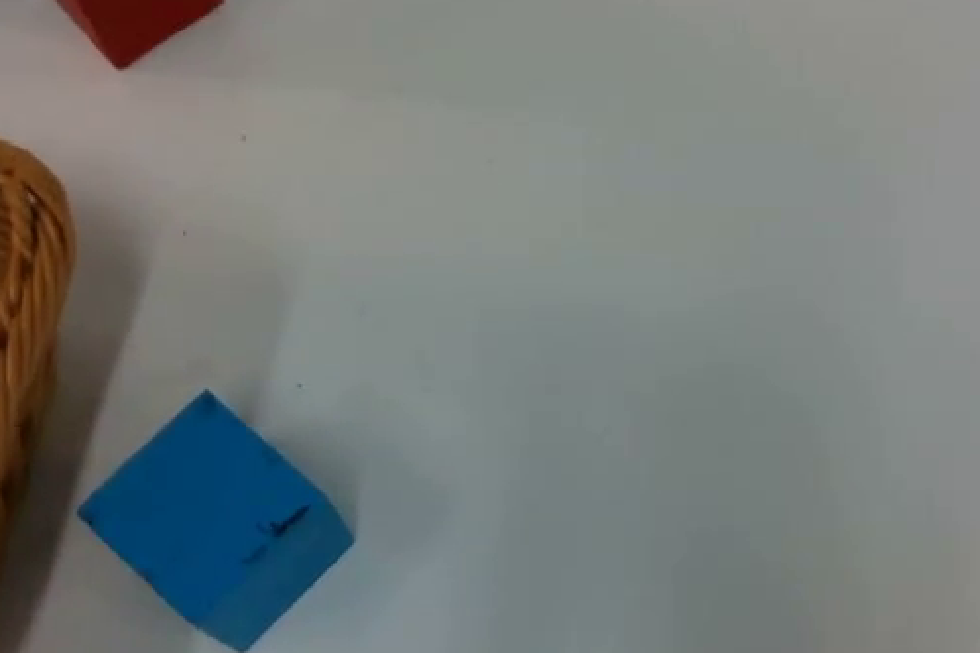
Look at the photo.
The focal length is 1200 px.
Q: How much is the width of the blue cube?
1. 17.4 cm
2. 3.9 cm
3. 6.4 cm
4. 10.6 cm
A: 3
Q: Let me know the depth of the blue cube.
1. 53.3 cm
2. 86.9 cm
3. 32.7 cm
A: 3
